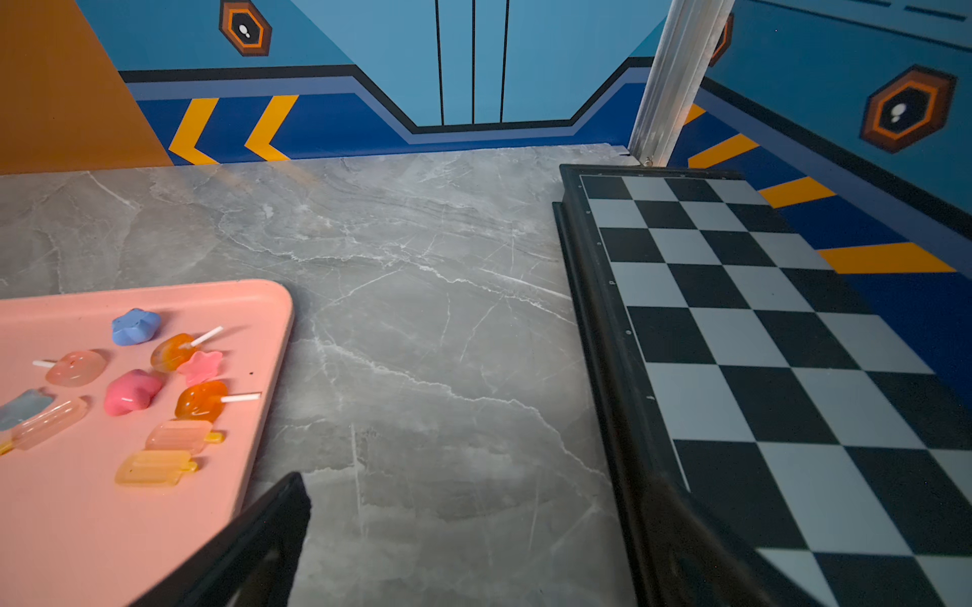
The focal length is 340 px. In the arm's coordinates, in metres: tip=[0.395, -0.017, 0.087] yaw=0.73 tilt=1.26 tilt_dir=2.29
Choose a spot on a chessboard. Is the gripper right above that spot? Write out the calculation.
Chessboard: at (762, 342)
Spot straight below the gripper: (475, 552)
Gap right in the image ≈ 0.148 m
Gap up in the image ≈ 0.078 m
Image right, in the arm's axes = (cos(yaw), sin(yaw)) = (cos(0.73), sin(0.73)) = (0.745, 0.667)
Image up, in the arm's axes = (-sin(yaw), cos(yaw)) = (-0.667, 0.745)
Move = gap right × image right + gap up × image up = 0.148 × (0.745, 0.667) + 0.078 × (-0.667, 0.745) = (0.058, 0.157) m
Target = tip + move = (0.395, -0.017) + (0.058, 0.157) = (0.453, 0.140) m
Distance to move = √(0.058² + 0.157²) = 0.167 m
Lined up (within 0.02 m)? 0.167 ≥ 0.02, so no
